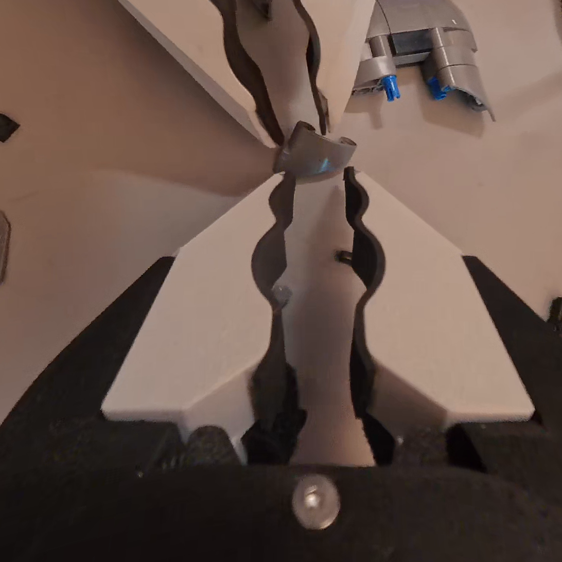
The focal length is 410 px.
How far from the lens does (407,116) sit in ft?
0.516

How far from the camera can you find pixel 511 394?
6.6cm

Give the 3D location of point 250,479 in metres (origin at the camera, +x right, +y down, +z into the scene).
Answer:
(-0.003, 0.024, 0.057)

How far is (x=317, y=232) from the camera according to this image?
0.158 meters

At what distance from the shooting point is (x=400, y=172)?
0.522ft

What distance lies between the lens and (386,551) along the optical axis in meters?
0.050

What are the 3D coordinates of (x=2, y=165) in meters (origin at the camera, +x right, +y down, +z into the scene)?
(-0.092, -0.041, 0.145)

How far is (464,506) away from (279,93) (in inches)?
5.60

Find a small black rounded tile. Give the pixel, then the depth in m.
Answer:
(0, 126), 0.140 m

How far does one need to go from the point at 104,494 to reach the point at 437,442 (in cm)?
4.5

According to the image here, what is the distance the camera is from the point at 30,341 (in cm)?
15.1

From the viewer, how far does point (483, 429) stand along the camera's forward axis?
6.3 centimetres

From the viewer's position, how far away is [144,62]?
14.5 centimetres
